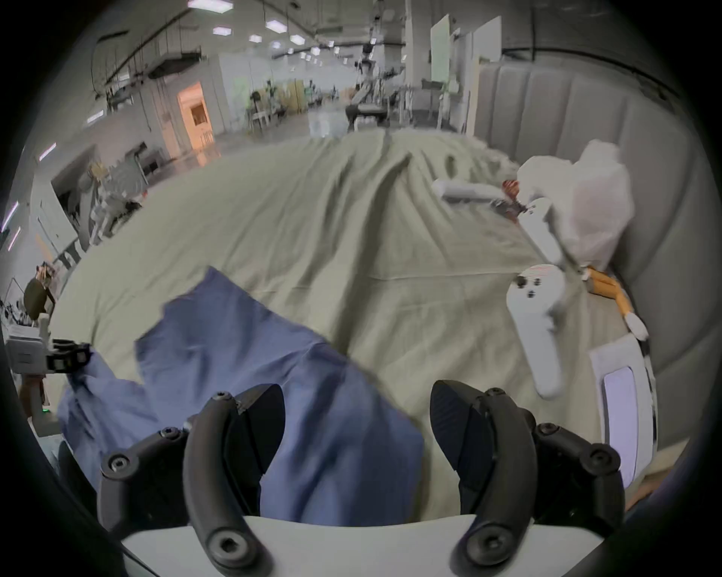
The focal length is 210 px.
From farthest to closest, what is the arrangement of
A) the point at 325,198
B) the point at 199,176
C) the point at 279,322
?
1. the point at 199,176
2. the point at 325,198
3. the point at 279,322

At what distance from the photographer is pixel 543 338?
0.138 m

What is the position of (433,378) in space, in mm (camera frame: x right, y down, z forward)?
(56, 70, 152)

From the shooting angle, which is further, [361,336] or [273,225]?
[273,225]

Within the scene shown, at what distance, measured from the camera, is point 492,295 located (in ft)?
0.641

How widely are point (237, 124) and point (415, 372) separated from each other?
736.1 centimetres

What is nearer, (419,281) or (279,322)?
(279,322)

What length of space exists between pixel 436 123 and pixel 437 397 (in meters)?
4.550

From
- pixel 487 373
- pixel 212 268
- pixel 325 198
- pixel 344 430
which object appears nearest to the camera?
pixel 344 430

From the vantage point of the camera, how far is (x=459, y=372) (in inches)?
6.01

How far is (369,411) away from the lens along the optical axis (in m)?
0.135

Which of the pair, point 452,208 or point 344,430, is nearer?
point 344,430

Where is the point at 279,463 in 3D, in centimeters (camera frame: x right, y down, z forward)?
(-5.8, 12.4, 11.1)

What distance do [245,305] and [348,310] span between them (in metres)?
0.108

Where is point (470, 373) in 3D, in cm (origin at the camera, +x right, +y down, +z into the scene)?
(8.9, 6.9, 15.1)

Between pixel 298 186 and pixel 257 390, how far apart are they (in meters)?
0.373

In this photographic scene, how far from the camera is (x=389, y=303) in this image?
0.197 m

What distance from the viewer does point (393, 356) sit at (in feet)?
0.542

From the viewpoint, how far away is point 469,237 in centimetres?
25.1

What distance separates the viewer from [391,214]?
0.283 metres

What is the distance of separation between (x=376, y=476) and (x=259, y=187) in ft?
1.612

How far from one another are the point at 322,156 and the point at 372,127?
111.39 inches

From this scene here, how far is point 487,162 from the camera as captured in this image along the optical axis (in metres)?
0.418
